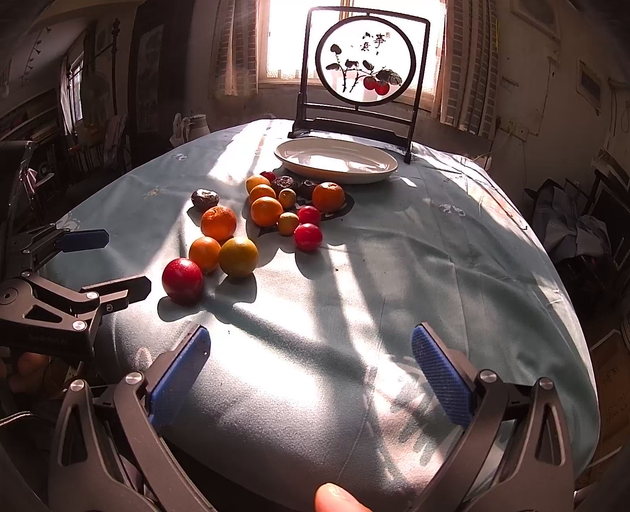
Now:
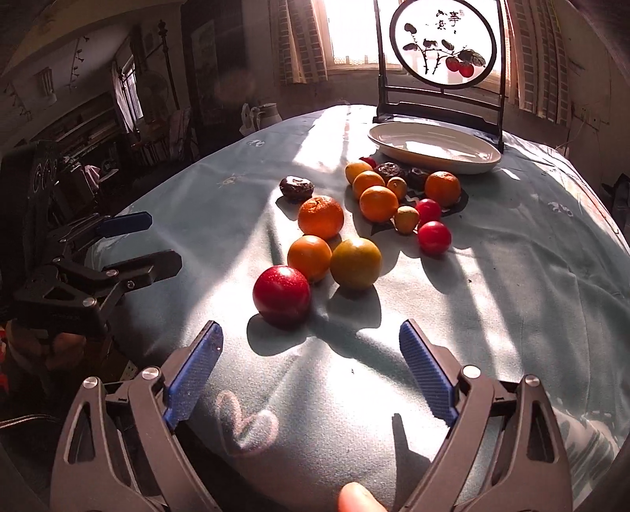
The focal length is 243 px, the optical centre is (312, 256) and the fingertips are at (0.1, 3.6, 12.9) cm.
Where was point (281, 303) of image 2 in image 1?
[180, 285]
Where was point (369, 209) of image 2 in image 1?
[257, 216]
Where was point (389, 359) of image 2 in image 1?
[255, 323]
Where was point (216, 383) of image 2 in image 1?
[136, 343]
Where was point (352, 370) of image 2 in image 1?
[229, 331]
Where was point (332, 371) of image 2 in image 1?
[213, 331]
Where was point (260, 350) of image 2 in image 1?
[165, 318]
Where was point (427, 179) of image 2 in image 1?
[314, 190]
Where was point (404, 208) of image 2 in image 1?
[285, 214]
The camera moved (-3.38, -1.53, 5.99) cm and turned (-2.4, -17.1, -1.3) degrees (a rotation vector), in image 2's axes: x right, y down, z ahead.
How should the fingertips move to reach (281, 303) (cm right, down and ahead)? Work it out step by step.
In image 1: (180, 285)
Lens distortion: too large to triangulate
Depth ≈ 14.6 cm
Right of the camera = (x − centre x) × depth / focal length = (281 − 312) × 14.6 / 243 = -1.9 cm
Down from the camera = (y − centre y) × depth / focal length = (303 − 256) × 14.6 / 243 = 2.8 cm
From the fingertips = (right, down, depth) − fingertips = (-1.9, 2.8, 14.6) − (0.1, 3.6, 12.9) = (-2.0, -0.8, 1.7) cm
Between the fingers? no
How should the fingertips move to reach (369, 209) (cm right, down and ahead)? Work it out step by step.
In image 1: (257, 216)
Lens distortion: too large to triangulate
Depth ≈ 22.7 cm
Right of the camera ≈ 5.6 cm
Down from the camera ≈ -4.5 cm
From the fingertips = (right, down, depth) − fingertips = (5.6, -4.5, 22.7) − (0.1, 3.6, 12.9) = (5.5, -8.1, 9.8) cm
Between the fingers? no
